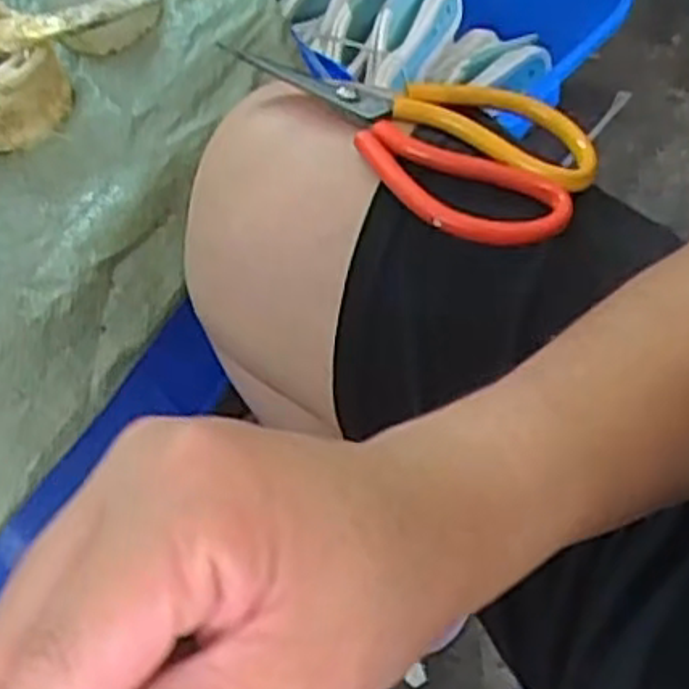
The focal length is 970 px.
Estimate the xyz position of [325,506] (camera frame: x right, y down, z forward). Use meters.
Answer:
(-0.004, 0.031, 0.185)

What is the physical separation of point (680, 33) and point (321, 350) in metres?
0.906

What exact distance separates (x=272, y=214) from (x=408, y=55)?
0.569 m

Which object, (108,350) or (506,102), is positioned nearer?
(506,102)

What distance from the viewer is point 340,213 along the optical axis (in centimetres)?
46.3

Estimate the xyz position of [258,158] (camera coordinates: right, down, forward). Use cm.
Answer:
(-4.4, -9.4, 49.1)

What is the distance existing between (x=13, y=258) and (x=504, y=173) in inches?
11.42

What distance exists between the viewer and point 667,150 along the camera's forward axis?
3.641 feet

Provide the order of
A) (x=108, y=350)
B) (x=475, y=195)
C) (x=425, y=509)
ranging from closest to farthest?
(x=425, y=509), (x=475, y=195), (x=108, y=350)

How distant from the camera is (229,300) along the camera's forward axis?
19.98 inches

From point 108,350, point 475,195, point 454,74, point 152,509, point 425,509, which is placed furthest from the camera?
point 454,74

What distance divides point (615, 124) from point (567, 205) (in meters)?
0.718

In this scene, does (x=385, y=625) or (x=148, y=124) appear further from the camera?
(x=148, y=124)

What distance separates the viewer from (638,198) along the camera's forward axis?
1.073m

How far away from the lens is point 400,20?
3.338ft

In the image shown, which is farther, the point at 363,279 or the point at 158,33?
the point at 158,33

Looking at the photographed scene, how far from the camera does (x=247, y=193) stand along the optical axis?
487 millimetres

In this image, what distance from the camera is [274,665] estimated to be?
0.178 metres

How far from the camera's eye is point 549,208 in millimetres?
451

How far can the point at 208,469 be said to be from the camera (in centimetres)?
17.9

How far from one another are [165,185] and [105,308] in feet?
0.280

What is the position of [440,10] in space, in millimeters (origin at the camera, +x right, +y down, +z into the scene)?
(100, -348, 1022)

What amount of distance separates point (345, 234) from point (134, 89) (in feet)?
0.735
